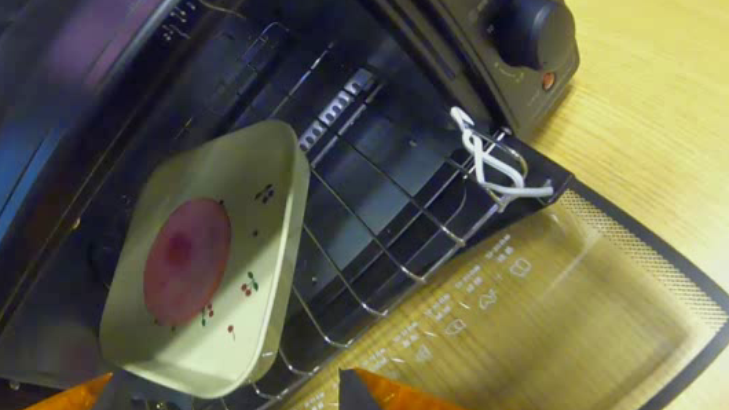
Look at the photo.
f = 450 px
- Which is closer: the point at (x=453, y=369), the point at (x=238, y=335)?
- the point at (x=238, y=335)
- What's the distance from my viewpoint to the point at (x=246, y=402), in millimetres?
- 197 mm
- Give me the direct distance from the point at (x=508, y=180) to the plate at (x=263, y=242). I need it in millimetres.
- 105 mm
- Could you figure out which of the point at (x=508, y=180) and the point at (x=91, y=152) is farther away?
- the point at (x=508, y=180)
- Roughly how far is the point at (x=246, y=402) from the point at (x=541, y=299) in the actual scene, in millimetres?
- 150 mm
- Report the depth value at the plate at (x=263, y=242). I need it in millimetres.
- 186 mm
